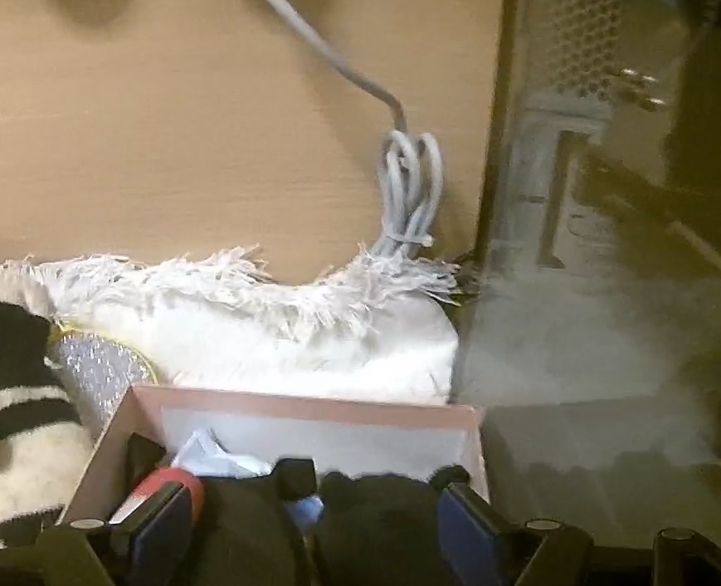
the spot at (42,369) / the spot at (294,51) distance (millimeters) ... 253
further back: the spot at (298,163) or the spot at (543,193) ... spot at (298,163)
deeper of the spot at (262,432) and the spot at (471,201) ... spot at (471,201)
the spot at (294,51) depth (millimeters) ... 370
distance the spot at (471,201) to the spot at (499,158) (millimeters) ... 91
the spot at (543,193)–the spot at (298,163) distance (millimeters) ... 160
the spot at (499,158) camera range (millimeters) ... 326
